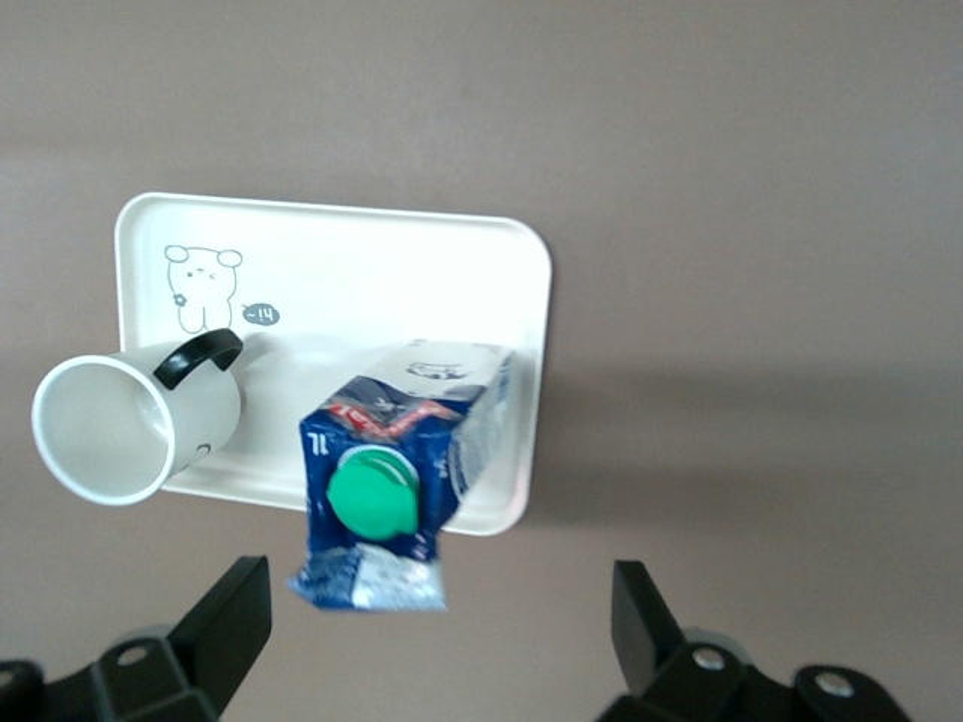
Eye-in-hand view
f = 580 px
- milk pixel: column 394, row 467
